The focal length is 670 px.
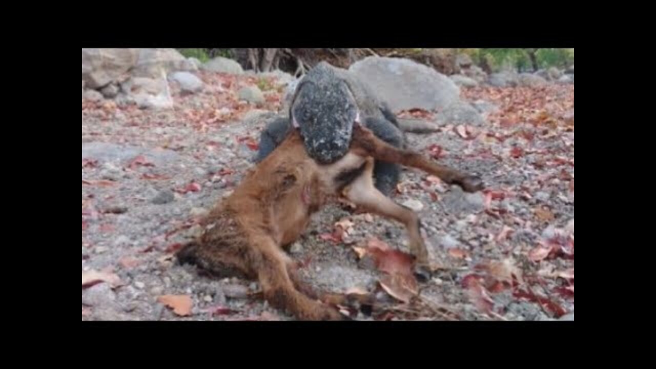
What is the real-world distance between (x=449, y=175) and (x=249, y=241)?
29.6 inches

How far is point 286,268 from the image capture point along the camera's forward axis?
7.48 ft

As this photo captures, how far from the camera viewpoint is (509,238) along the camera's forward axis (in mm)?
2543

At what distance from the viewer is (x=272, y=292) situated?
2189 mm

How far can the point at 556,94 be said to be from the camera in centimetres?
444

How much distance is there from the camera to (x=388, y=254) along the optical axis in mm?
2492

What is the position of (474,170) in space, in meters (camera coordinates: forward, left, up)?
(3.17, -0.69, 0.06)

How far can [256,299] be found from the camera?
2.23 metres

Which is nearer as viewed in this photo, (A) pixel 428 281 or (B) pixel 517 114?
(A) pixel 428 281

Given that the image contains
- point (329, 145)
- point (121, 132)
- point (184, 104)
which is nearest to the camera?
point (329, 145)

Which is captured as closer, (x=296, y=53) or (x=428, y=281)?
(x=428, y=281)

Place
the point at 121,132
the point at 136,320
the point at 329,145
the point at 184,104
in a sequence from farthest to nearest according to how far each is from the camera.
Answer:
the point at 184,104
the point at 121,132
the point at 329,145
the point at 136,320

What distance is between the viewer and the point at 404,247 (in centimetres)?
255

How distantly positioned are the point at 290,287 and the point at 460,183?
28.4 inches

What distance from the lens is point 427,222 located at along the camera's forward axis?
8.86ft

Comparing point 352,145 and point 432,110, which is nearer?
point 352,145

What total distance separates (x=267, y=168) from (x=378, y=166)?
1.65 feet

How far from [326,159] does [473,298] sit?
2.39 feet

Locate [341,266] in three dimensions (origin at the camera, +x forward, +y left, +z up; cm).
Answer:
(245, -5, -30)

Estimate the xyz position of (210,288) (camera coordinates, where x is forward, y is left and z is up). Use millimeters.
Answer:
(2283, 397, -351)

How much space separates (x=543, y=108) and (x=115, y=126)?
269 cm

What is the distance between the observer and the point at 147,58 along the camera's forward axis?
564 cm

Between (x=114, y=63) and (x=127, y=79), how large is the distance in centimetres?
17
